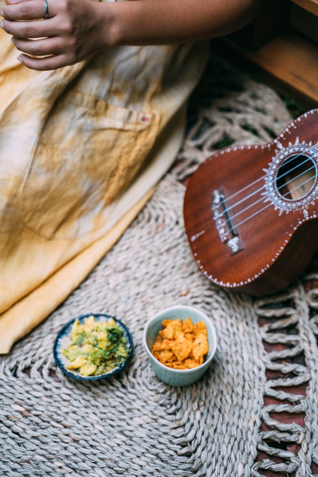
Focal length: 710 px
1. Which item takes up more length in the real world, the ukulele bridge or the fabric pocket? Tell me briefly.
The fabric pocket, at its longest.
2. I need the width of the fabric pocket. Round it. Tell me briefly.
About 13 centimetres.
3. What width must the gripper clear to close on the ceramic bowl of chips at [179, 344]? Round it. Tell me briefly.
Approximately 10 centimetres.
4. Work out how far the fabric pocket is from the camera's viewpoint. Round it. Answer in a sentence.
It's about 95 centimetres away.
